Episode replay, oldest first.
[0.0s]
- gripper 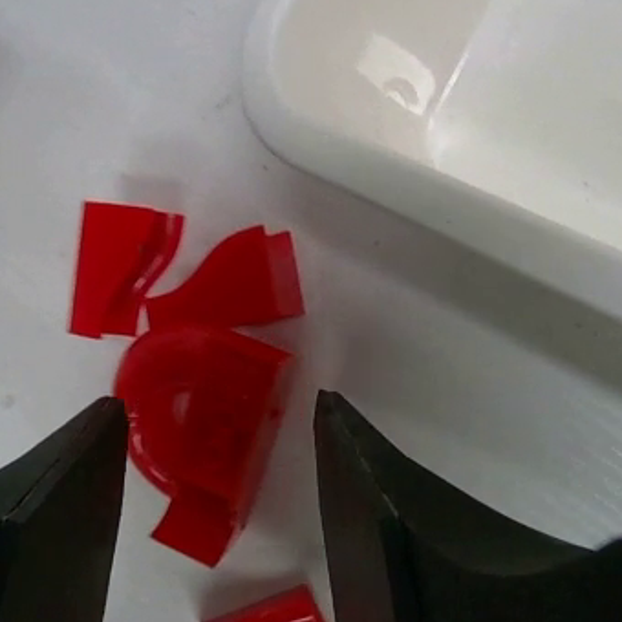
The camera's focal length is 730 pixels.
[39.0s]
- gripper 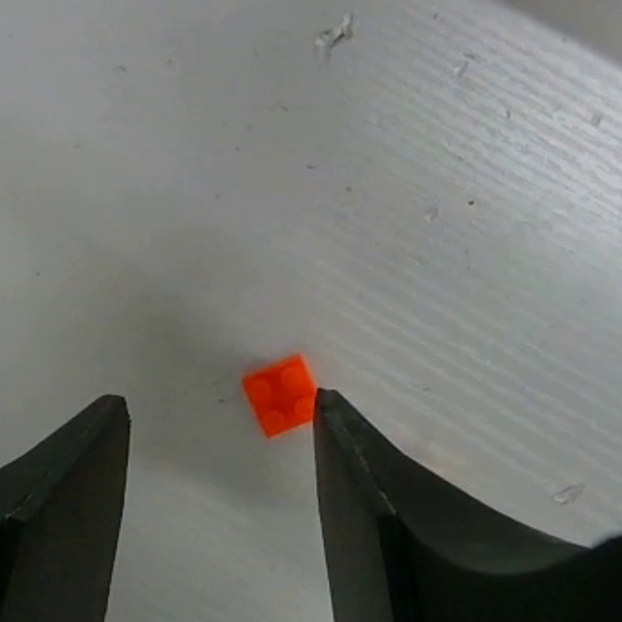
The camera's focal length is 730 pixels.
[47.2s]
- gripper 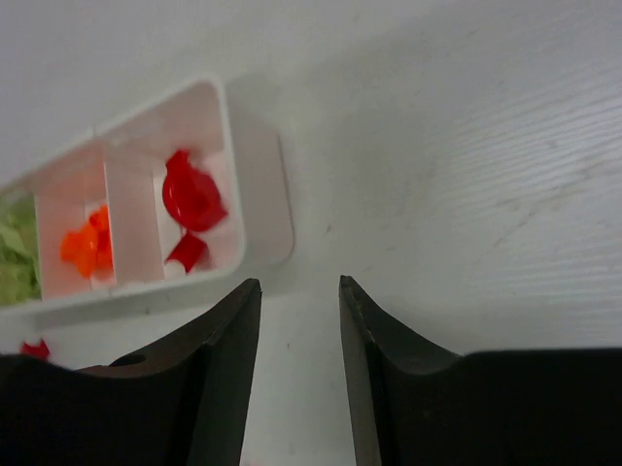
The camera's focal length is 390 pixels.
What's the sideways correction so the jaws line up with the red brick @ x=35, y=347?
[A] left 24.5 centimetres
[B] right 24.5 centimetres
A
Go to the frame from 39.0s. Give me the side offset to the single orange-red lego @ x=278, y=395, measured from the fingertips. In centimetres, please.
Right 1.4 centimetres
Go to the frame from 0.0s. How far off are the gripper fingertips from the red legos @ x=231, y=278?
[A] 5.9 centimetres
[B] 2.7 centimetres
B
